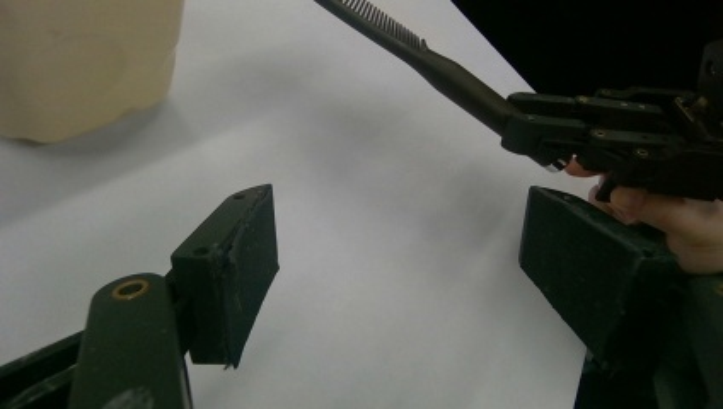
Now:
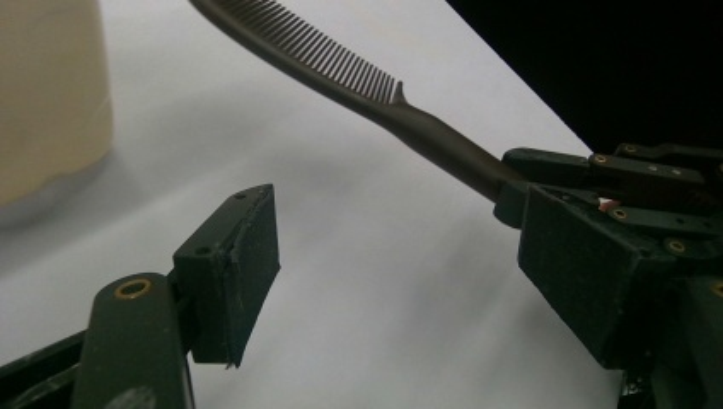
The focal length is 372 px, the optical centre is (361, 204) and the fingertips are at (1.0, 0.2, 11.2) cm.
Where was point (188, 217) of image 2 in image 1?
[231, 156]
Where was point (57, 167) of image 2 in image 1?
[131, 103]
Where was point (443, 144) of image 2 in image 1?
[462, 85]
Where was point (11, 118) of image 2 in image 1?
[117, 51]
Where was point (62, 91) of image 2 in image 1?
[154, 33]
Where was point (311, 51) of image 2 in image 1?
[355, 5]
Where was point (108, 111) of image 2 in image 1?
[172, 63]
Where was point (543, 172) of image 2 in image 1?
[539, 109]
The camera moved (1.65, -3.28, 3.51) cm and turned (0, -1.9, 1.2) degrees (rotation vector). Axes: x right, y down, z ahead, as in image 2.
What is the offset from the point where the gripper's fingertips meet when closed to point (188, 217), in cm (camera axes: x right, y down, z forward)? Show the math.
Match in image 1: (231, 156)
Lens distortion: small
With the camera's turn undone = (231, 156) rotated by (0, 1.9, -1.2) degrees = (244, 159)
Parallax in y = 159 - 217 = -58 px
Pixels from centre = 159 - 204 = -45 px
Depth = (focal length · move down - pixels from centre · move ahead) / parallax = (372 · (-3.28) - (-45) · 3.51) / (-58) = (-1220.16 - (-157.95)) / (-58) = -1062.21 / (-58) = 18.3 cm
Right of the camera = (x - centre x) · depth / focal length = (188 - 361) · 18.3 / 372 = -8.5 cm
Down from the camera = (y - centre y) · depth / focal length = (217 - 204) · 18.3 / 372 = 0.6 cm
From the fingertips = (right, down, depth) - fingertips = (-8.5, 0.6, 18.3) - (1.0, 0.2, 11.2) = (-9.5, 0.4, 7.1) cm
Would the fingertips close on that exact spot? no
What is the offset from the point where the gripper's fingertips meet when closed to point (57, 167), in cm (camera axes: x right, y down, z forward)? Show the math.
Match in image 1: (131, 103)
Lens distortion: small
With the camera's turn undone = (131, 103) rotated by (0, 1.9, -1.2) degrees = (146, 110)
Parallax in x = 146 - 57 = 89 px
Pixels from centre = 146 - 361 = -215 px
Depth = (focal length · move right - pixels from centre · move ahead) / parallax = (372 · 1.65 - (-215) · 3.51) / 89 = (613.8 - (-754.65)) / 89 = 1368.45 / 89 = 15.4 cm
Right of the camera ≈ -12.8 cm
Down from the camera ≈ -1.6 cm
From the fingertips = (right, down, depth) - fingertips = (-12.8, -1.6, 15.4) - (1.0, 0.2, 11.2) = (-13.8, -1.8, 4.2) cm
Would the fingertips close on that exact spot? no
